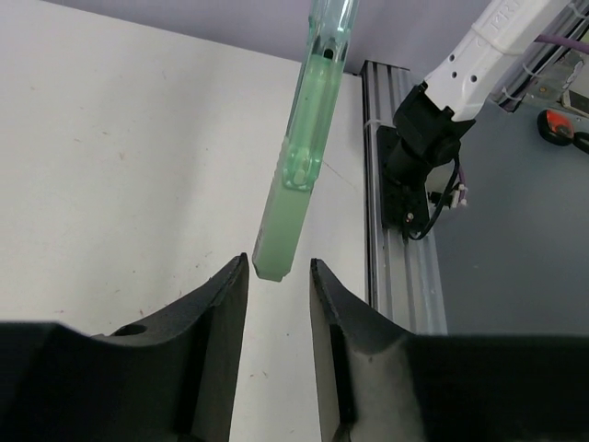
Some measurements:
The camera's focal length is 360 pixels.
> Which of the point at column 495, row 136 or the translucent green pen at column 304, row 157 is the shorter distance from the camera?
translucent green pen at column 304, row 157
> How far does the camera sit from the point at column 347, row 394? Give it in inches. Just the number.
2.4
> Report the point-to-point distance between the point at column 422, row 200 and the translucent green pen at column 304, row 157. Give it in inches. Just the number.
17.7
> Is the point at column 128, row 37 more remote from the camera than the point at column 422, row 200? Return a boolean.
true
